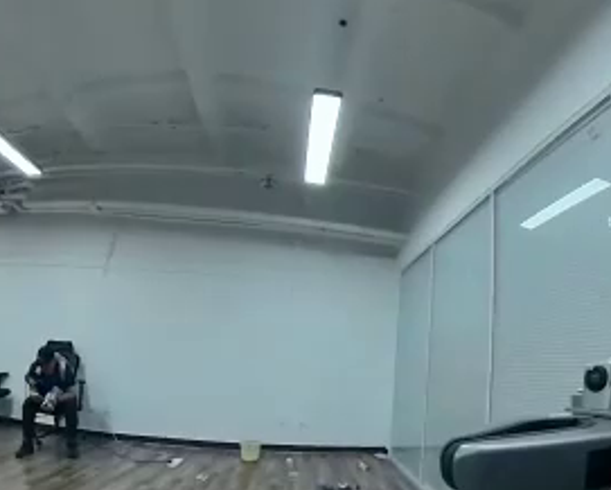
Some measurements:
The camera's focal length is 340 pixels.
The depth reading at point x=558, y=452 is 0.10 m.
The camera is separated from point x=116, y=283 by 4.38 m.
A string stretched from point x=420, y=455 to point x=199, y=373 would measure 2.76 m.
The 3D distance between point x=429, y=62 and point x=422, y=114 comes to 0.63 m.
